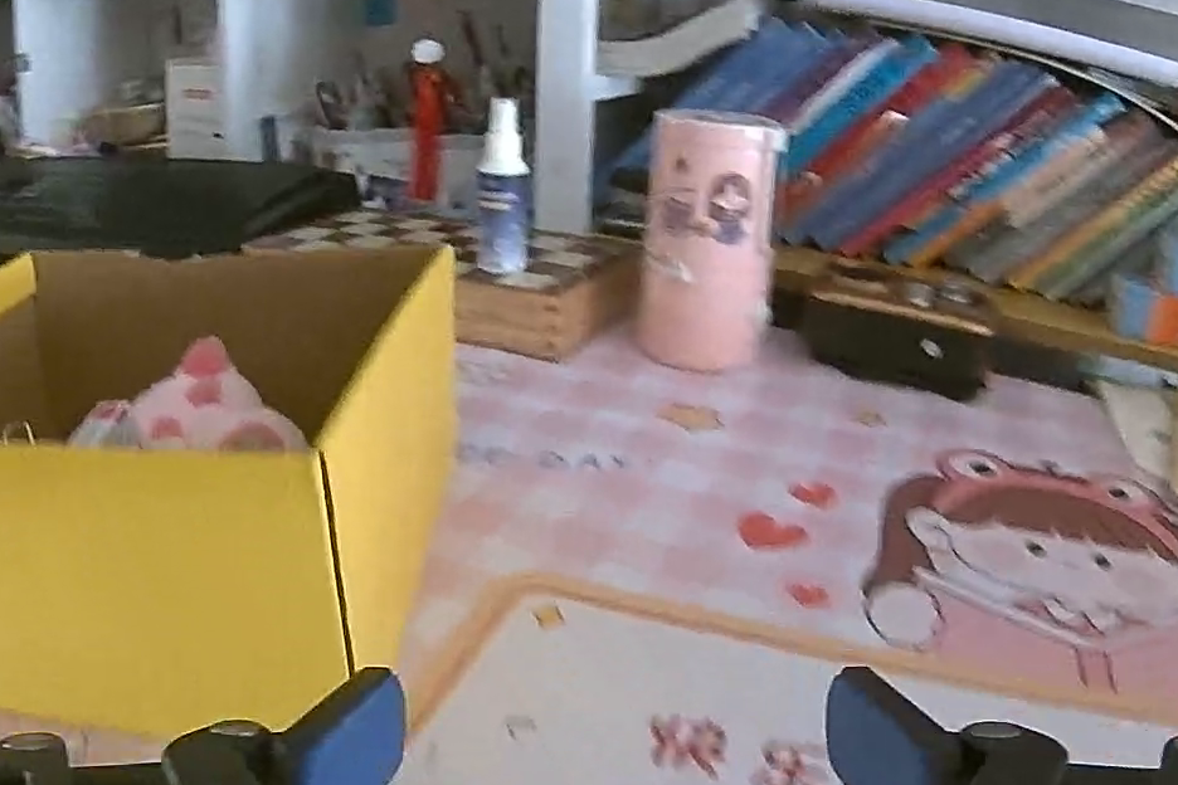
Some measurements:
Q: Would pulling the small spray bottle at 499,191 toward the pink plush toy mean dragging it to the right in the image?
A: No.
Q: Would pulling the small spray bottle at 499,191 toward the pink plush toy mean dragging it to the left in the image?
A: Yes.
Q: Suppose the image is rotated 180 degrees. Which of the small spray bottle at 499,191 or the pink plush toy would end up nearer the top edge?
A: The pink plush toy.
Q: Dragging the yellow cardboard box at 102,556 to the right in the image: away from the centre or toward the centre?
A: Toward the centre.
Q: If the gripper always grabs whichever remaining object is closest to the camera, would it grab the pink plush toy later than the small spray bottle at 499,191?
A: No.
